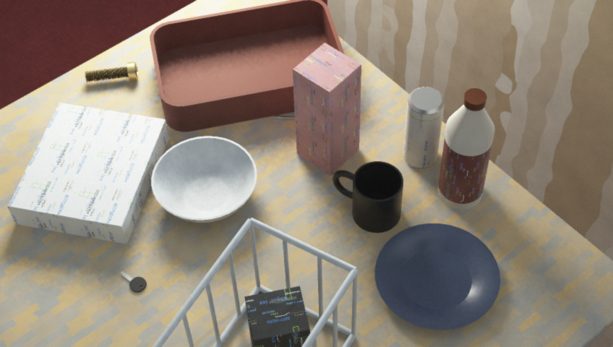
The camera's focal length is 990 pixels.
Measured across, the box at [89, 173] comes to 0.2 metres.
To fit around the plate at [437, 276], the fingers should spread 0.2 metres.
distance from the bottle at [466, 152] to the bowl at [204, 178] is roughly 0.4 metres
